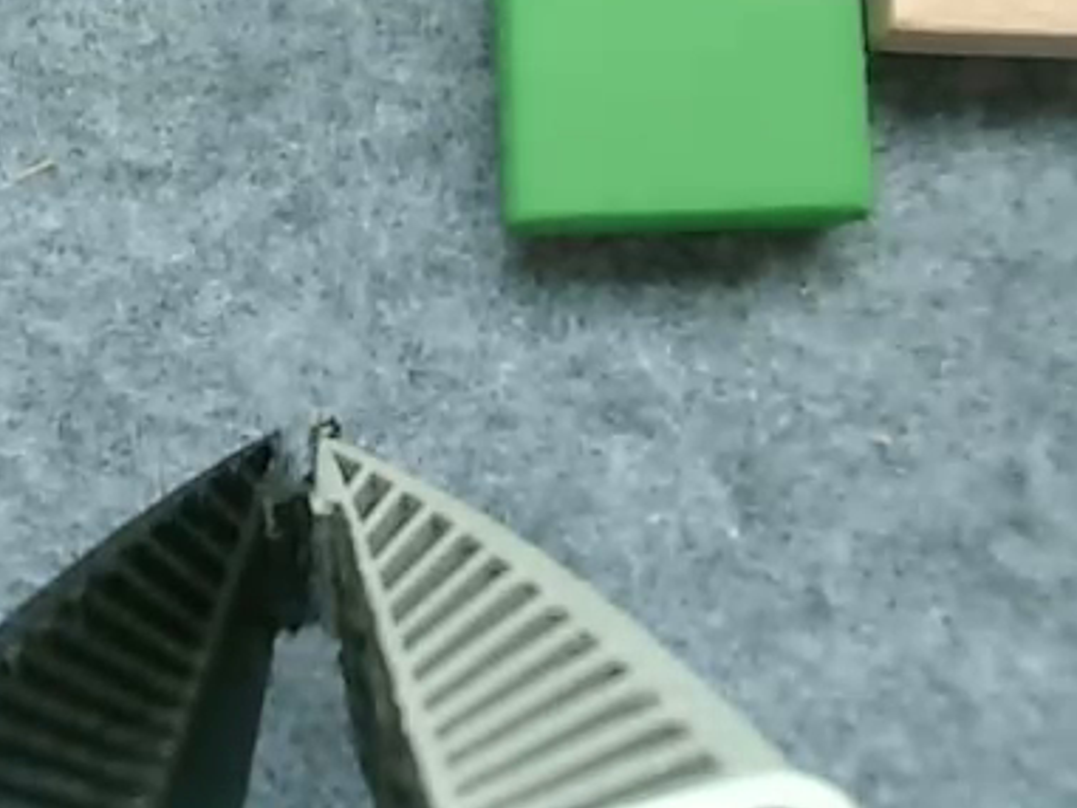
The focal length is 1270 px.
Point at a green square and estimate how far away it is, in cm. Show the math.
Pixel: (685, 55)
Endpoints: (494, 61), (867, 44)
Size in pixels = sqrt((867 - 494)^2 + (61 - 44)^2) = 373 px
Real size: about 3.6 cm
Distance = focal length * real size / size in pixels = 1270 * 3.6 / 373 = 12.3 cm
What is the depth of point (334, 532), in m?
0.114
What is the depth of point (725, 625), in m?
0.130
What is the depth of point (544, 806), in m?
0.079
